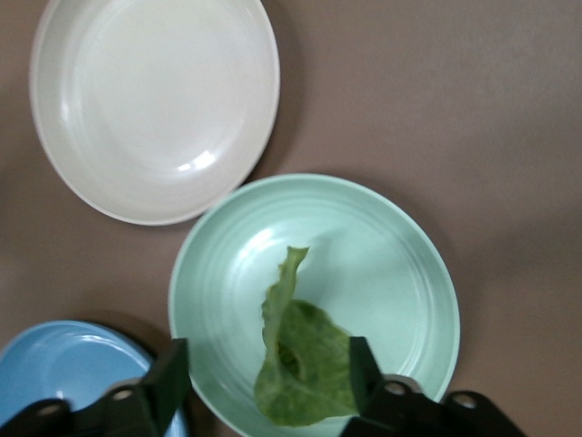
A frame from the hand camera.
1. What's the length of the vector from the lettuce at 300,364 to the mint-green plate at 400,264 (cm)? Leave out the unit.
8.9
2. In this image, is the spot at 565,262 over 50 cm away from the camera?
No.
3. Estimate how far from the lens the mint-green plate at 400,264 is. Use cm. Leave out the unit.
22.6
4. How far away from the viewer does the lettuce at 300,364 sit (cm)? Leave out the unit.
21.6
